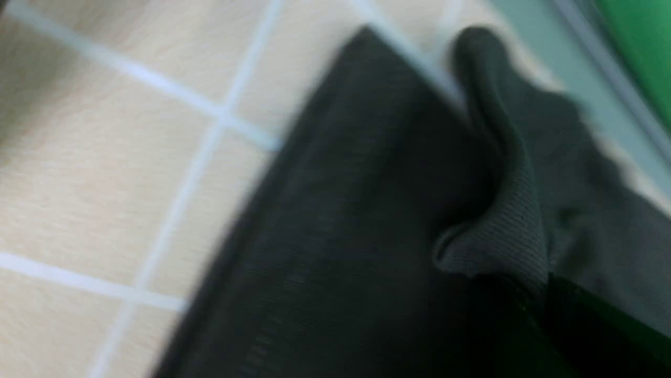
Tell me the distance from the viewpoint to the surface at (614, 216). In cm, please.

17.7 cm.

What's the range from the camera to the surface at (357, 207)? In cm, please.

11.5 cm.

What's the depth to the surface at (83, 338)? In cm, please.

9.0 cm.

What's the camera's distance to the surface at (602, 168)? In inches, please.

6.8 in.

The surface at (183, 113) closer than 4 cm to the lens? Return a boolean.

False

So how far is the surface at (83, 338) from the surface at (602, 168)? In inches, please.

6.7 in.

